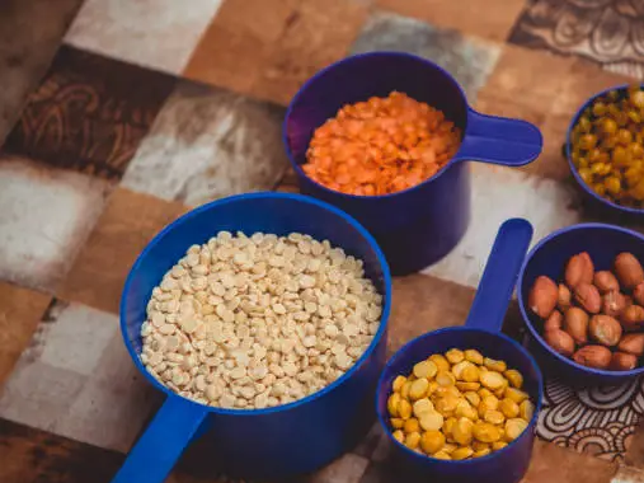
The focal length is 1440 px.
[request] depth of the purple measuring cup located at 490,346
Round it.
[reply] 51 centimeters
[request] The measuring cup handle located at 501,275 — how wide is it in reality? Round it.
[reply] 1 centimeter
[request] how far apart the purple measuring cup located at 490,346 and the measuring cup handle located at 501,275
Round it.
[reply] 3 centimeters
